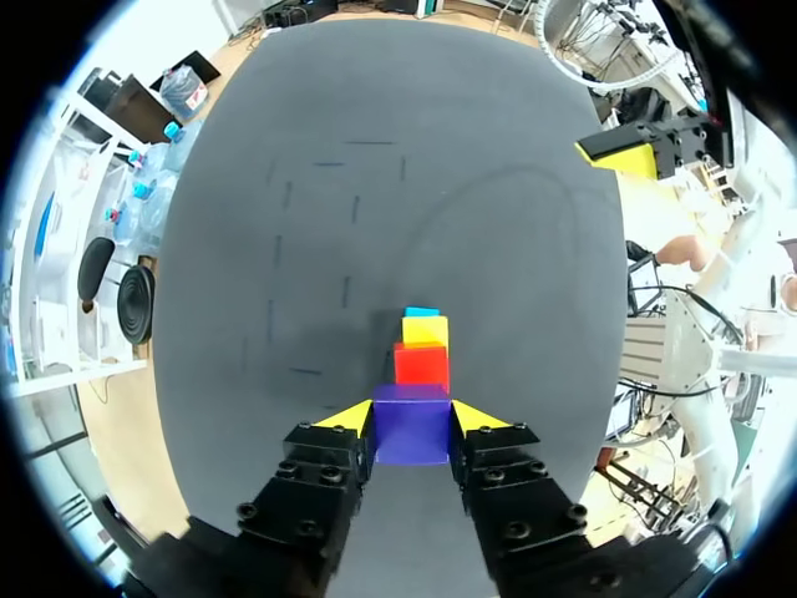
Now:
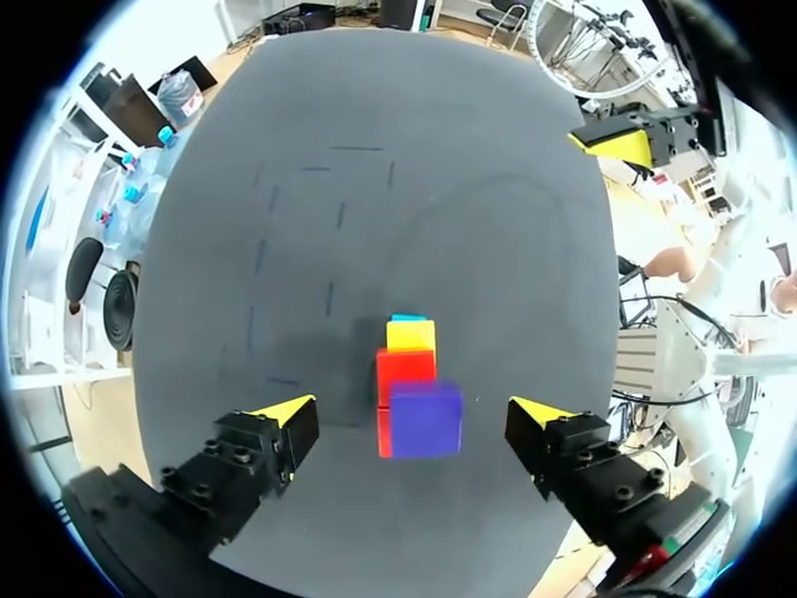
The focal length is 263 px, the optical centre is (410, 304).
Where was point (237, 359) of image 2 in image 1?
[257, 351]
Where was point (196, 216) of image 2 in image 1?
[210, 213]
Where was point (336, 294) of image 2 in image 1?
[353, 287]
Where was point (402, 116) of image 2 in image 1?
[413, 108]
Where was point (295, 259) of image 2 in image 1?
[312, 254]
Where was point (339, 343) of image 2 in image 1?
[356, 334]
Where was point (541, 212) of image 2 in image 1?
[551, 204]
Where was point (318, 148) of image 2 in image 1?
[329, 143]
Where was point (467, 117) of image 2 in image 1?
[478, 108]
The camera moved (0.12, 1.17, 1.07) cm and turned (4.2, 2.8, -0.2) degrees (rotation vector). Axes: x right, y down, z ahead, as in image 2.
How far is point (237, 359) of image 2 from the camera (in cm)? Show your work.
In image 1: (257, 351)
Lens distortion: too large to triangulate
Depth by eye ≈ 22.9 cm
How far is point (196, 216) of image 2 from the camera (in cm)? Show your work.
In image 1: (210, 213)
Lens distortion: too large to triangulate
Depth by eye ≈ 23.4 cm
